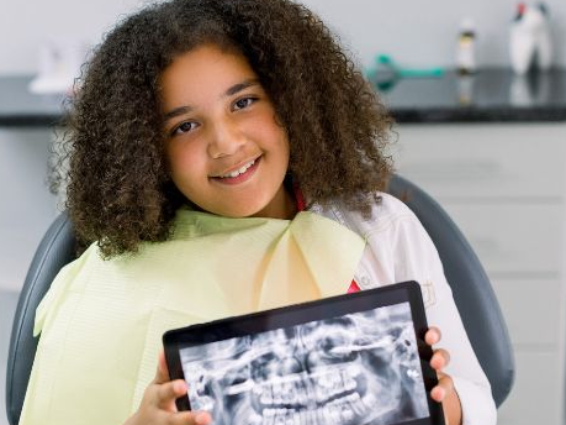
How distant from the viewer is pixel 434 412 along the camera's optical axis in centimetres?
125

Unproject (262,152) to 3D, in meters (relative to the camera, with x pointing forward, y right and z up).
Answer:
(1.40, -0.03, 0.07)

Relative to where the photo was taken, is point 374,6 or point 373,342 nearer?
point 373,342

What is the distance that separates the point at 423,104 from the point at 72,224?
1.23 meters

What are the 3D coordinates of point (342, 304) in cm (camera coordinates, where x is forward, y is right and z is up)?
(121, 6, -10)

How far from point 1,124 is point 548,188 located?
1.26 meters

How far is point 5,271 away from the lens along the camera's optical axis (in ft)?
8.77

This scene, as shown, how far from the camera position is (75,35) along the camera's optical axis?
9.89 ft

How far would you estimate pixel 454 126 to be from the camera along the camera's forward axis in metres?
2.59

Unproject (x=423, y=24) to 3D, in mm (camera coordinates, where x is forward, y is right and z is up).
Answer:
(3018, 370, 496)

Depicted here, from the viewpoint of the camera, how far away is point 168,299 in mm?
1366

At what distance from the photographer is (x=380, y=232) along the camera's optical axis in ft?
4.86

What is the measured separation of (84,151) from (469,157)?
4.45 ft

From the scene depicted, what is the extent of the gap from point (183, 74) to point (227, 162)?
0.39ft

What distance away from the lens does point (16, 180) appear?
2.94m

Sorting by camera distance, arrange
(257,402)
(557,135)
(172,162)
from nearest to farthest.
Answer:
1. (257,402)
2. (172,162)
3. (557,135)

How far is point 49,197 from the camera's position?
294 cm

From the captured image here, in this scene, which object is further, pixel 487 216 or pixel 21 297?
pixel 487 216

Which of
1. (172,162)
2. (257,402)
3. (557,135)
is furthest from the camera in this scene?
(557,135)

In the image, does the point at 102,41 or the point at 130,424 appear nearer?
the point at 130,424

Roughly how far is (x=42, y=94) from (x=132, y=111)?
1506 mm

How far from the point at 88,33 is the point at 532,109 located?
1.19 m

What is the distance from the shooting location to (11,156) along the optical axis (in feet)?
9.58
